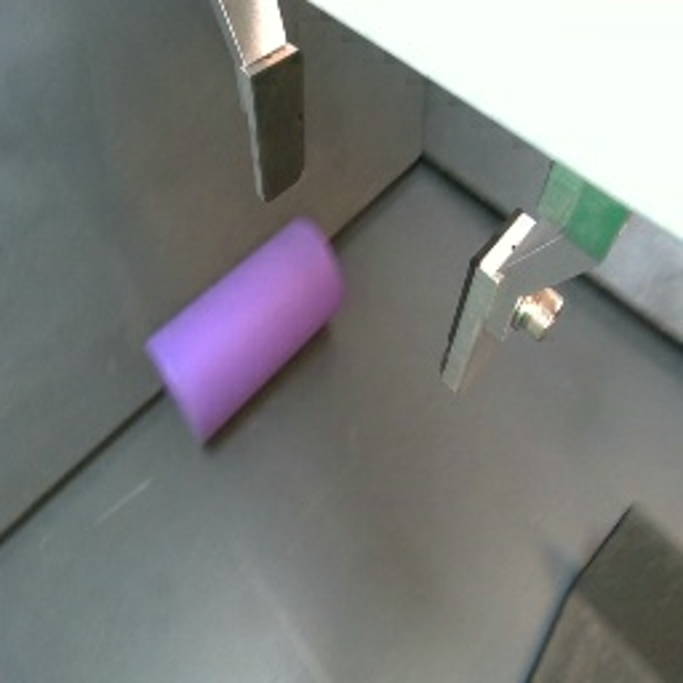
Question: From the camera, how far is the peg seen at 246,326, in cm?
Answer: 21.2 cm

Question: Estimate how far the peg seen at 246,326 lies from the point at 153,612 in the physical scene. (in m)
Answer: 0.110 m

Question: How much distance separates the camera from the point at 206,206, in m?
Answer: 0.246 m

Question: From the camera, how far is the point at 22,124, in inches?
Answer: 7.8 in

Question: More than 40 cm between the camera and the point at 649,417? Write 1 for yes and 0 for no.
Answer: 0

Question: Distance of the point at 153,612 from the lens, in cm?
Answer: 19.4 cm

